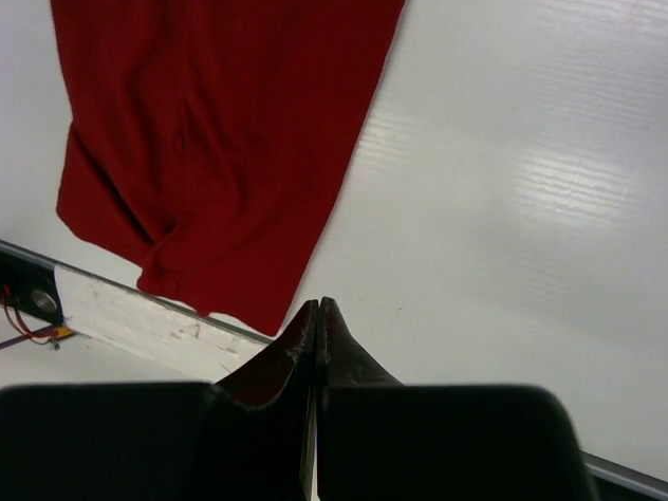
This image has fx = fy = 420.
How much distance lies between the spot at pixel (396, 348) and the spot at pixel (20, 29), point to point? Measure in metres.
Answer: 0.354
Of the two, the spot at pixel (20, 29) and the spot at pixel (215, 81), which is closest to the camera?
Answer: spot at pixel (215, 81)
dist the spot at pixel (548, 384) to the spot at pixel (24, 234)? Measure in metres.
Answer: 0.481
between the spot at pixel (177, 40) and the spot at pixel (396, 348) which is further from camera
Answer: spot at pixel (396, 348)
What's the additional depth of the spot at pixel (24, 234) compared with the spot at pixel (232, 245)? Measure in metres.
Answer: 0.103
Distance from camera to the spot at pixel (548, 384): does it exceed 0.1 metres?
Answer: Yes
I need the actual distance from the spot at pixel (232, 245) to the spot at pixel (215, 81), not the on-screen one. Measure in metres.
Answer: 0.110
